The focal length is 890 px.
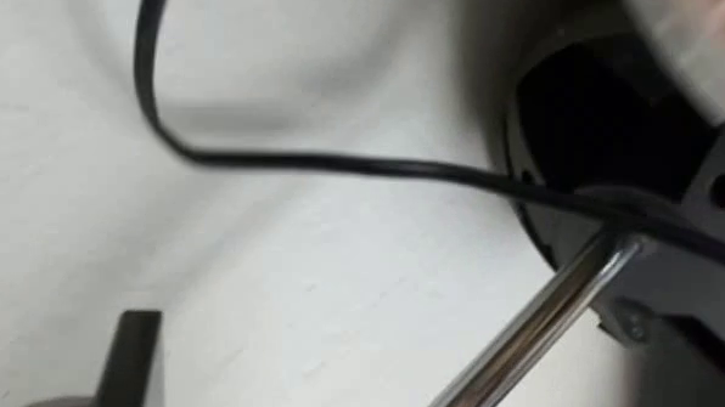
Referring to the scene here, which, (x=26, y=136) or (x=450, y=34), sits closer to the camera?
(x=26, y=136)

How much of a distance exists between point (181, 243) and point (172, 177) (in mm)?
23

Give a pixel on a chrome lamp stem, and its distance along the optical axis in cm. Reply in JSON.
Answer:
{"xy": [517, 329], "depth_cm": 28.8}

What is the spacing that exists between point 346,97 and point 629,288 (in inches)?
4.55

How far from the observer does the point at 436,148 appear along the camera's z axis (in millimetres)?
362

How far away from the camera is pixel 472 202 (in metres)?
0.390

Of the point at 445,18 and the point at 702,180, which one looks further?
the point at 445,18

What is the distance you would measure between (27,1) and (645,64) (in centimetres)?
19.7

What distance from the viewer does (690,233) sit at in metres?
0.280

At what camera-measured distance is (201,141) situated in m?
0.278

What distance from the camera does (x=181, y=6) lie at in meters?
0.259

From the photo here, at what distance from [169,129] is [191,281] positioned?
2.14 inches

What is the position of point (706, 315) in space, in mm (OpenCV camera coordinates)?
(108, 36, 303)

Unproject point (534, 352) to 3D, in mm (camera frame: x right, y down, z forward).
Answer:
(52, 47, 285)

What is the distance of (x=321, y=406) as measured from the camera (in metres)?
0.363

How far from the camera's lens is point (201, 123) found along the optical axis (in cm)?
27.6

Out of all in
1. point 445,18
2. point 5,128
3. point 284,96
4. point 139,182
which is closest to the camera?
point 5,128

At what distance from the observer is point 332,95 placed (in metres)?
0.313
